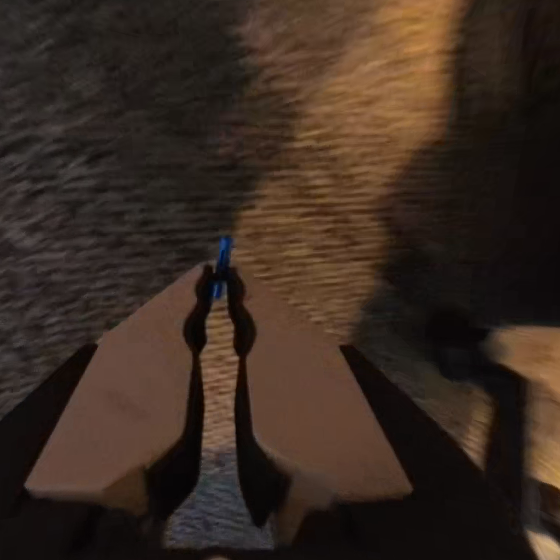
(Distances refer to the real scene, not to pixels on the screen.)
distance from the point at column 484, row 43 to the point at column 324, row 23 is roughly 13.8 cm
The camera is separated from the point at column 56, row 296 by 21.2 cm.
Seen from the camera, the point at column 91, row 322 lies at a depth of 22.6 cm.
